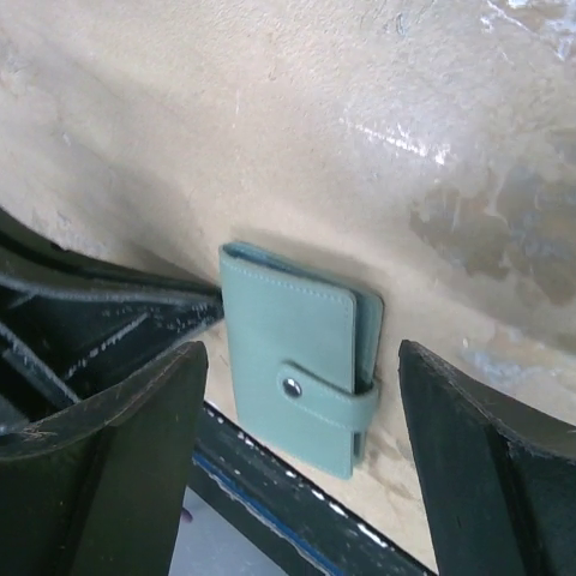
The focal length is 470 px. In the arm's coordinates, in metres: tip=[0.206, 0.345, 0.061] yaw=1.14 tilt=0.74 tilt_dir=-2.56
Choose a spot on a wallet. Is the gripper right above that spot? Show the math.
Wallet: pixel (295, 348)
Where the gripper would land: (376, 294)
Offset right in the image ≈ -0.030 m
Offset up in the image ≈ -0.031 m
Image right, in the arm's axes = (cos(yaw), sin(yaw)) = (cos(1.14), sin(1.14)) = (0.418, 0.909)
Image up, in the arm's axes = (-sin(yaw), cos(yaw)) = (-0.909, 0.418)
Move = offset right × image right + offset up × image up = -0.030 × (0.418, 0.909) + (-0.031) × (-0.909, 0.418) = (0.016, -0.040) m
Target = tip + move = (0.206, 0.345) + (0.016, -0.040) = (0.222, 0.305) m
Distance to move = √(0.016² + (-0.040)²) = 0.043 m
Lined up (within 0.02 m)? 0.043 ≥ 0.02, so no
